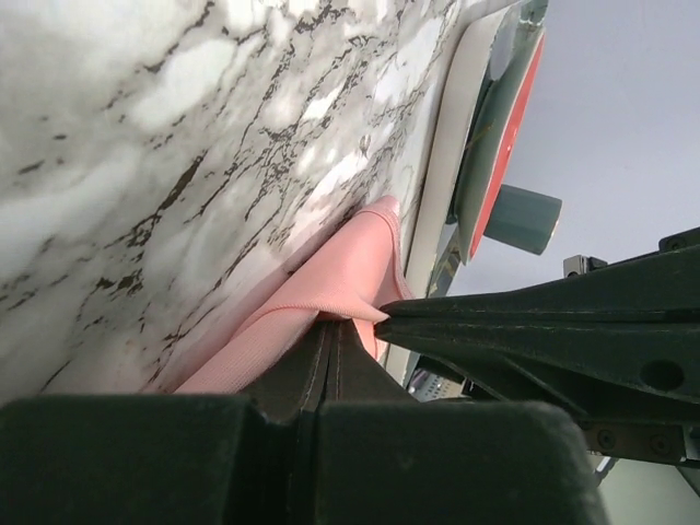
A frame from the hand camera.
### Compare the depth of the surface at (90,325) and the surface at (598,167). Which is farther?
the surface at (598,167)

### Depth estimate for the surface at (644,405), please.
roughly 5.3 inches

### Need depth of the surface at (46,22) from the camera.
roughly 1.8 inches

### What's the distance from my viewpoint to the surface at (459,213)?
roughly 14.1 inches

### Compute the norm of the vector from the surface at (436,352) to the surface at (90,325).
roughly 4.4 inches

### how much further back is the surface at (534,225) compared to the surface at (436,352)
roughly 16.5 inches

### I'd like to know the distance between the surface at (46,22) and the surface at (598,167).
roughly 27.7 inches

